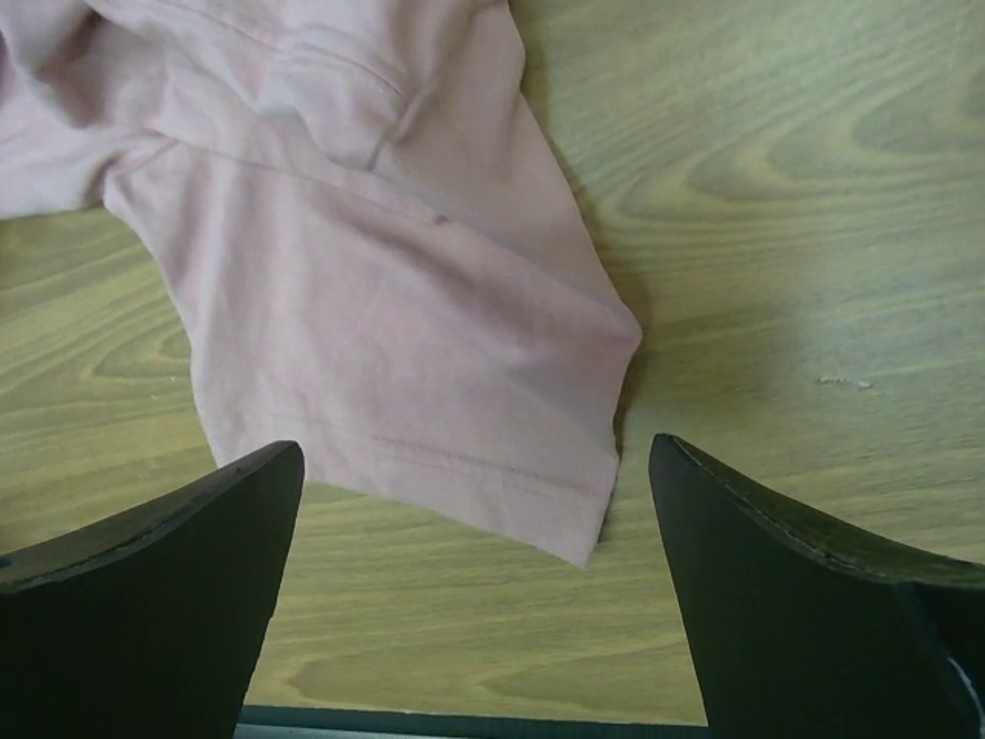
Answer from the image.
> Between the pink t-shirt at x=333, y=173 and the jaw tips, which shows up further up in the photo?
the pink t-shirt at x=333, y=173
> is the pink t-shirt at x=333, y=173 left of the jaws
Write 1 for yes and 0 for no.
1
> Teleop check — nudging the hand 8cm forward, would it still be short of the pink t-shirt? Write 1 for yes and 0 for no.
1
